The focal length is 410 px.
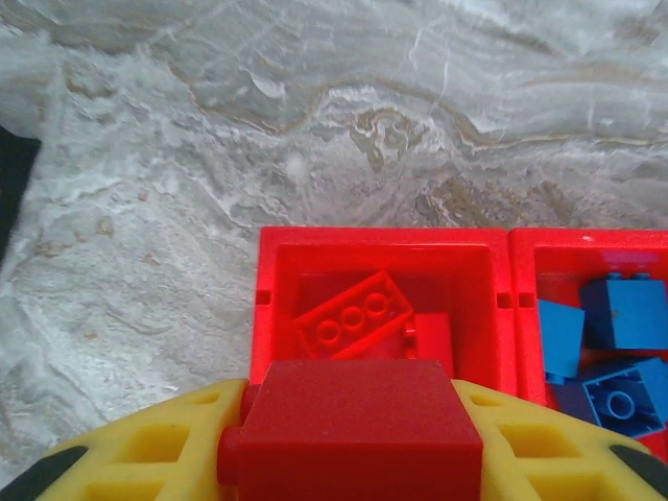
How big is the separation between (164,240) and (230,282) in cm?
5.7

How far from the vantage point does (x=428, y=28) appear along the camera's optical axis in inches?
12.32

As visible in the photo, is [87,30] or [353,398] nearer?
[353,398]

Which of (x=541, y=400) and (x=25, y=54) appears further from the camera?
(x=25, y=54)

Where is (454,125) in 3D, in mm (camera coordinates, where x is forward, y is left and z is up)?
(293, -83, 90)

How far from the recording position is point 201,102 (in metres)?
0.307

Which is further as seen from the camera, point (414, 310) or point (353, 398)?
point (414, 310)

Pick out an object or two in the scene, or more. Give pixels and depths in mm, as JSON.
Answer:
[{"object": "dark red lego", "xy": [355, 423], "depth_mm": 64}]

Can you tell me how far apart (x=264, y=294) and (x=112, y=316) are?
5.70 inches

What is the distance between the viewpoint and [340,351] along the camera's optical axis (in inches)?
9.36

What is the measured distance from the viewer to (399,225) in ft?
0.913

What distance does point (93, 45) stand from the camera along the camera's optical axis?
0.324 m

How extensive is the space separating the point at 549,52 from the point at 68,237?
1.237ft

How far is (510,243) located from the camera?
0.194 meters

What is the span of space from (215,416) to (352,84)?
0.282 m

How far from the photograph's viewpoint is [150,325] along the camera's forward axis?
0.271m

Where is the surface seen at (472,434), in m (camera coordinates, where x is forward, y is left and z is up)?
(0.060, -0.020, -0.027)

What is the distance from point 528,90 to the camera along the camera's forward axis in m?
0.297
